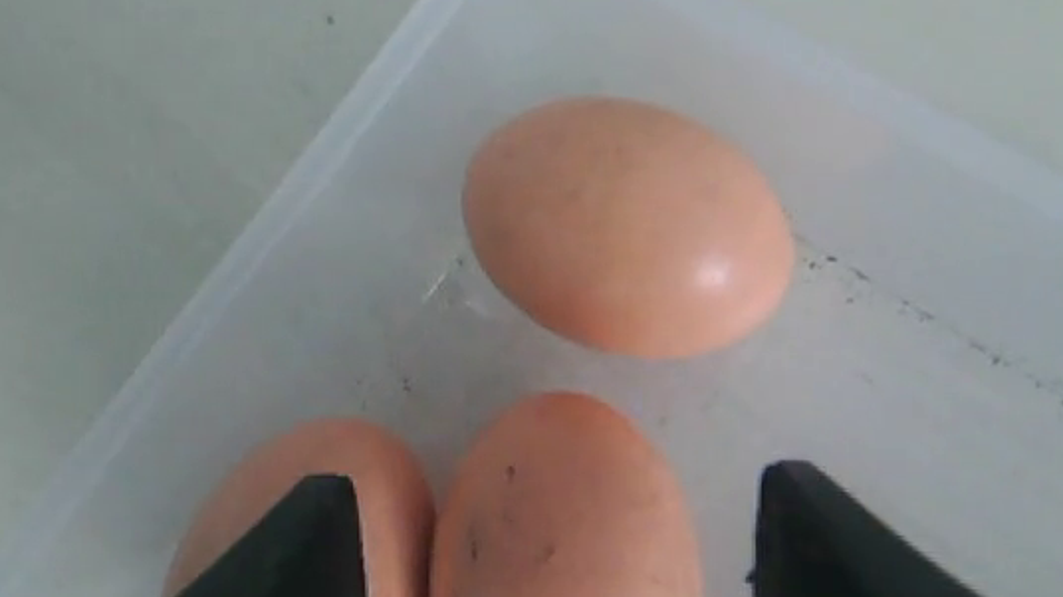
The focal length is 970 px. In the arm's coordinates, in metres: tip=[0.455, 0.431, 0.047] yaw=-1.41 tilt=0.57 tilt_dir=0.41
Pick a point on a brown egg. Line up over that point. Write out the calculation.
Brown egg: at (568, 574)
Spot straight below the gripper: (576, 531)
Gap right in the picture ≈ -0.001 m
Gap up in the picture ≈ -0.006 m
Picture right, in the arm's axes = (cos(yaw), sin(yaw)) = (cos(-1.41), sin(-1.41)) = (0.160, -0.987)
Picture up, in the arm's axes = (-sin(yaw), cos(yaw)) = (0.987, 0.160)
Move = gap right × picture right + gap up × picture up = -0.001 × (0.160, -0.987) + (-0.006) × (0.987, 0.160) = (-0.006, 0.000) m
Goal = tip + move = (0.455, 0.431) + (-0.006, 0.000) = (0.449, 0.431) m
Distance to move = √((-0.006)² + 0.000²) = 0.006 m
Lined up already (within 0.02 m)? 0.006 < 0.02, so yes
